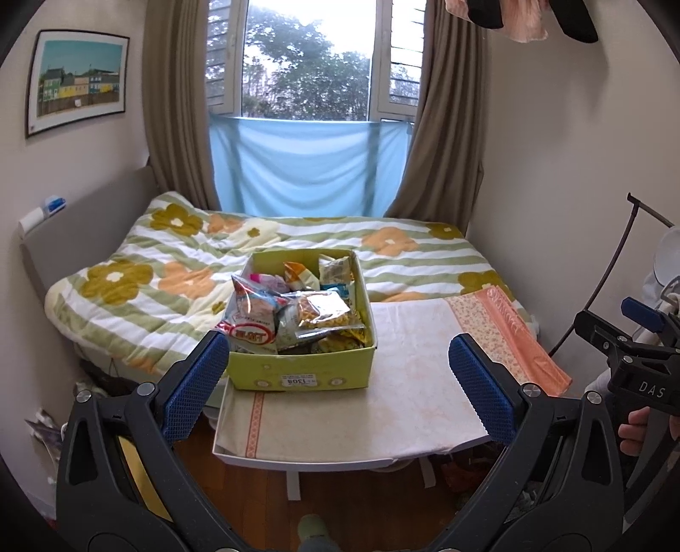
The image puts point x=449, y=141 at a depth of 1411 millimeters.
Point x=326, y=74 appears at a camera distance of 1394 millimeters.
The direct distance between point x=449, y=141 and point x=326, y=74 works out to 903 millimeters.
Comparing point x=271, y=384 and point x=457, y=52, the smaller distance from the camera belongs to point x=271, y=384.
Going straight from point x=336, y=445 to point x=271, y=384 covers 163 millimeters.
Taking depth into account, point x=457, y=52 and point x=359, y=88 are 718 millimeters apart.
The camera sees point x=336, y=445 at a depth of 357 millimeters.
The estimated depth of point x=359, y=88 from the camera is 1452 millimeters.
